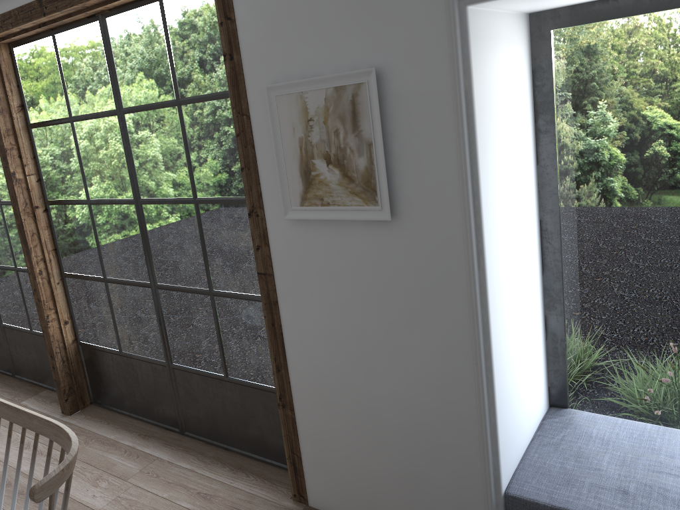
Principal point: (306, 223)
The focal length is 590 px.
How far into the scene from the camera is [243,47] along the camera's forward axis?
2.05m

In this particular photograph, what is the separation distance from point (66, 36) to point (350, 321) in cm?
200

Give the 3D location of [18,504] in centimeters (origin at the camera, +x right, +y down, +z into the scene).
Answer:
(-133, 130, 272)

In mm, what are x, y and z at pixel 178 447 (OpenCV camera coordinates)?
(-649, 1147, 3009)

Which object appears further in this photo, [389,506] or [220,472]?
[220,472]

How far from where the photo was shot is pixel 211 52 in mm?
2340

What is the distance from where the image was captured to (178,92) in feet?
8.21

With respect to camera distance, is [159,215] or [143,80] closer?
[143,80]

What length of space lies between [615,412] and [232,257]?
64.0 inches

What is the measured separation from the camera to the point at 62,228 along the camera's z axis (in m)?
3.31

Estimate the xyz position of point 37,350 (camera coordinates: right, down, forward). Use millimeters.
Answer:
(-1765, 838, 3862)

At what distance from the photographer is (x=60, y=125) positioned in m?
3.07

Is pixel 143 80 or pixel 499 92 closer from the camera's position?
pixel 499 92

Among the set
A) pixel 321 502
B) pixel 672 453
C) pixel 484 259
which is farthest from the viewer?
pixel 321 502

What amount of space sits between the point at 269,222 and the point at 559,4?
1211mm

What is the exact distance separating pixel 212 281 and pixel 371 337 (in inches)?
36.3

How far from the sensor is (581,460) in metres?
1.98

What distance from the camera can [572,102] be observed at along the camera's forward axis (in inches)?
79.9

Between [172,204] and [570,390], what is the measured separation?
185 cm

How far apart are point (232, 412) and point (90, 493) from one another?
2.42ft

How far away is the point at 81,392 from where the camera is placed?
3.55 metres

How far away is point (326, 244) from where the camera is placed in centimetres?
205

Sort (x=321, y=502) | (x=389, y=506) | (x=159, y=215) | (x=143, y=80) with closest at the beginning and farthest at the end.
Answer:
(x=389, y=506) → (x=321, y=502) → (x=143, y=80) → (x=159, y=215)
